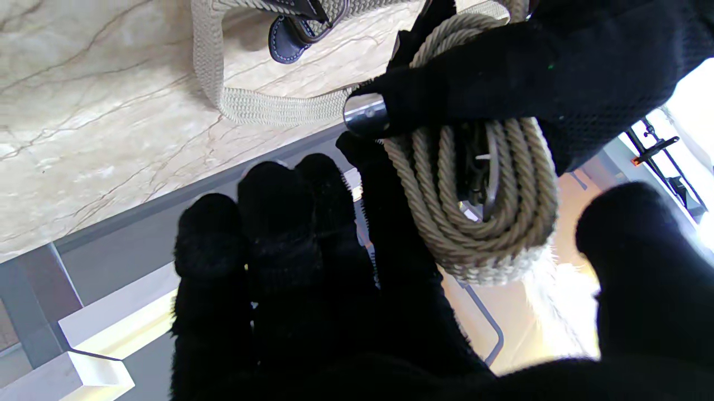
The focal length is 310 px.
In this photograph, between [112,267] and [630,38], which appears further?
[112,267]

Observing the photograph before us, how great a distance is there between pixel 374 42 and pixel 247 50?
0.164 meters

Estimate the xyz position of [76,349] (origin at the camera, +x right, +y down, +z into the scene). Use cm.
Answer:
(-28.3, 15.1, 30.3)

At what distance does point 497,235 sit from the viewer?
0.095 metres

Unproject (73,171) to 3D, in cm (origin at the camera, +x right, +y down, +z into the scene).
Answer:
(-23.4, -2.4, 24.9)

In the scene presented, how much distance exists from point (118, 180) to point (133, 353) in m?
0.182

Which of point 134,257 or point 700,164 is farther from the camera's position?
point 700,164

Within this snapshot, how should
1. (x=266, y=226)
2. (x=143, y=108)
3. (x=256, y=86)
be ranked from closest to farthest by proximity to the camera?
(x=266, y=226), (x=143, y=108), (x=256, y=86)

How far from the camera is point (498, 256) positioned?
91mm

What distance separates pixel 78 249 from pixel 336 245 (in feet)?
1.285

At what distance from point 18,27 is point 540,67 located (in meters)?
0.215

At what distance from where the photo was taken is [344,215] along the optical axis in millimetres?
101

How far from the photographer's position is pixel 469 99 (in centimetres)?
8.6

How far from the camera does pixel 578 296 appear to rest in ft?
1.917

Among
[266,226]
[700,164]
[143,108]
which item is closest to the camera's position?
[266,226]

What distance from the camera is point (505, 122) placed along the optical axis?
3.68 inches

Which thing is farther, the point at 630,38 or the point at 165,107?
the point at 165,107

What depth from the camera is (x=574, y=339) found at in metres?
0.536

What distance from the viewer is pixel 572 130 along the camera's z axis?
0.108m

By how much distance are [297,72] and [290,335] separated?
0.291 m

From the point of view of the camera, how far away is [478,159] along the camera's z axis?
0.103 metres

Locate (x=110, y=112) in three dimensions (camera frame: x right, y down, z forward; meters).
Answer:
(-0.175, -0.063, 0.214)

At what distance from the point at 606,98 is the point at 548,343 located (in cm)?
55.5
